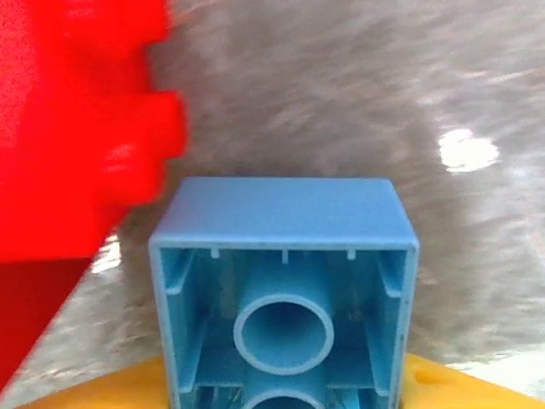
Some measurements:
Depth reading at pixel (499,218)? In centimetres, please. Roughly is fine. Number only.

8

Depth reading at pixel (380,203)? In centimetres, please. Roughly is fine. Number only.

7

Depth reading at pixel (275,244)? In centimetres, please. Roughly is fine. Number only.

6

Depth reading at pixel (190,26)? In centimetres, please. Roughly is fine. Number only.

7

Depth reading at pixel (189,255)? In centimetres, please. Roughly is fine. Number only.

7

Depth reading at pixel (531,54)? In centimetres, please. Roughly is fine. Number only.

7

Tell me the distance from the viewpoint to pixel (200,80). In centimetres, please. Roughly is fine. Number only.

8

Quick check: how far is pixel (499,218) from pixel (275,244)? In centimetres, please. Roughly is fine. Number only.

4

